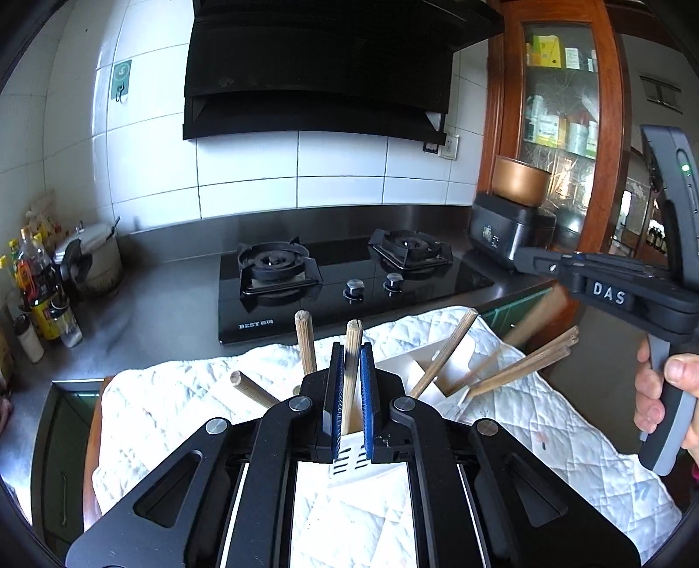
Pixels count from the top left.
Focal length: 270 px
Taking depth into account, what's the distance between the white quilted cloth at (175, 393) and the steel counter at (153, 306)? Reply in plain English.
The distance separating the white quilted cloth at (175, 393) and the steel counter at (153, 306) is roughly 33 cm.
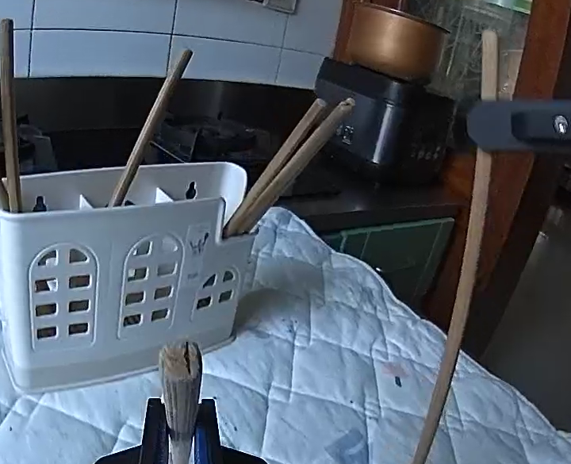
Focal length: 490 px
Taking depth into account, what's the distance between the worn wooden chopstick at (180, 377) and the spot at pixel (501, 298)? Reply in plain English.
The distance separating the worn wooden chopstick at (180, 377) and the spot at pixel (501, 298) is roughly 132 cm.
